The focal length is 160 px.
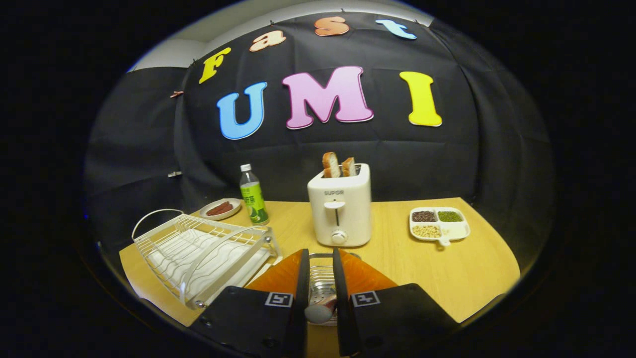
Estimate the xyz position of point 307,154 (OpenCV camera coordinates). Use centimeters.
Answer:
(-5.6, -14.4, 63.7)

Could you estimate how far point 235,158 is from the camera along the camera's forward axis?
71.6cm

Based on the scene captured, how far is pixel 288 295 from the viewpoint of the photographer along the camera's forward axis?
0.07 metres

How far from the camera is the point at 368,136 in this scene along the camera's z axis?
57.0 centimetres

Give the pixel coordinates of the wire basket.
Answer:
(321,271)

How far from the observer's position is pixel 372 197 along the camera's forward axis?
0.64 metres

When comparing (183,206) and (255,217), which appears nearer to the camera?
(255,217)

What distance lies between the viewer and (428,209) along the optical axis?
1.292ft

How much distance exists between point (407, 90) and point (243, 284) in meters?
0.83

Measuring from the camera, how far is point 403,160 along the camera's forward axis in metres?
0.57

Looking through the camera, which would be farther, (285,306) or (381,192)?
(381,192)

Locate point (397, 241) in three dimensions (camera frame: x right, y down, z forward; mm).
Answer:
(169, 141, 315)

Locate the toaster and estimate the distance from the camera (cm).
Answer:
(340, 211), 29.1 cm

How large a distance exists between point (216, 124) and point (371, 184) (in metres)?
0.85

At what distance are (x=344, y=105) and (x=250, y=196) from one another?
0.49 metres

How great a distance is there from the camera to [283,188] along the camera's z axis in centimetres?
70.8

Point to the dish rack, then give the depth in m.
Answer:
[198,254], 0.291 m

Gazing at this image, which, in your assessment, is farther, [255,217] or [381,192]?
[381,192]

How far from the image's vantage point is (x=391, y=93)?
1.623ft

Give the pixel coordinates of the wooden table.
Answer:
(447, 268)

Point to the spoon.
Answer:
(320,310)

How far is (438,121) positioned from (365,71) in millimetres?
379
